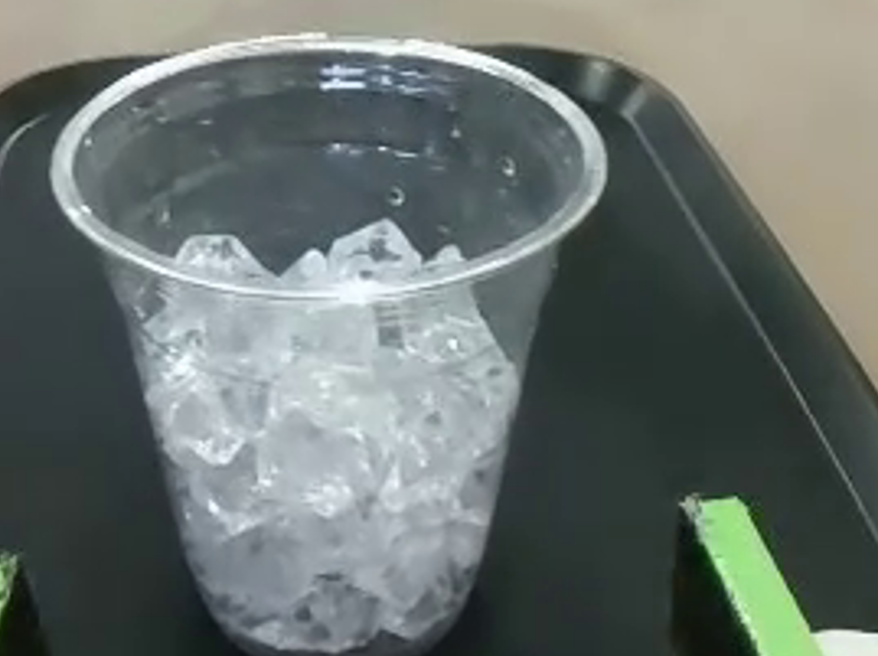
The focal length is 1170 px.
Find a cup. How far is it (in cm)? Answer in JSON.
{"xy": [328, 350], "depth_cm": 18.2}
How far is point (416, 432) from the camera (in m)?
0.20
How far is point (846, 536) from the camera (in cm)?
26.7
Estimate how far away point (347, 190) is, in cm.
24.3
